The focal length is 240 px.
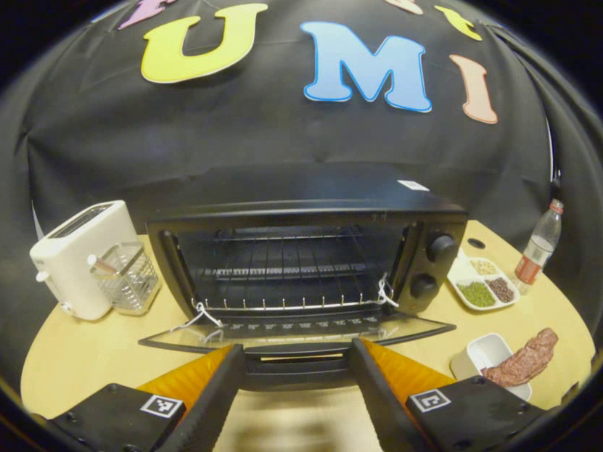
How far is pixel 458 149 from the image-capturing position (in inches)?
21.15

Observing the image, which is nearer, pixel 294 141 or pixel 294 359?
pixel 294 359

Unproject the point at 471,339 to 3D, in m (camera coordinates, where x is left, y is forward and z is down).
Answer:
(-0.273, 0.249, 0.193)

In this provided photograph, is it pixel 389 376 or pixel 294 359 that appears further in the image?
pixel 294 359

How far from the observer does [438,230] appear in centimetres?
22.3

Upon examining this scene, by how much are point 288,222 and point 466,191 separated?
0.68m

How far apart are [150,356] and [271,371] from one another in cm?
24.3

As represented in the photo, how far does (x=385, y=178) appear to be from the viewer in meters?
0.32

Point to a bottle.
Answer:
(538,246)

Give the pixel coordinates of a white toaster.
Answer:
[79, 268]

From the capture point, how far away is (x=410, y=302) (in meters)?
0.28

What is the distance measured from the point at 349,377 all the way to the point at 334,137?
1.725 ft

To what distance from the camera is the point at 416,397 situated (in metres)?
0.06

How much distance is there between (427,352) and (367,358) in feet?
0.75

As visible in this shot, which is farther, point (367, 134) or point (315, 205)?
point (367, 134)

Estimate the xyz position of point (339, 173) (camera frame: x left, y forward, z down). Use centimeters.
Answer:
(-5.6, 33.2, -8.8)

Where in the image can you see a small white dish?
(479,351)

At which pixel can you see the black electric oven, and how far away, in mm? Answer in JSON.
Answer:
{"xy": [305, 213], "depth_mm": 205}

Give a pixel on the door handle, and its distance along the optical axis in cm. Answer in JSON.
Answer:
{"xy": [297, 371], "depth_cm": 13.0}

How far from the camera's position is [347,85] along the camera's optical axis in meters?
0.45

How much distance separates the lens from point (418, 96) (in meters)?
0.47

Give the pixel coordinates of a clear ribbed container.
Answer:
(126,276)

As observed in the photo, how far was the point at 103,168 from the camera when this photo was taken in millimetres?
443
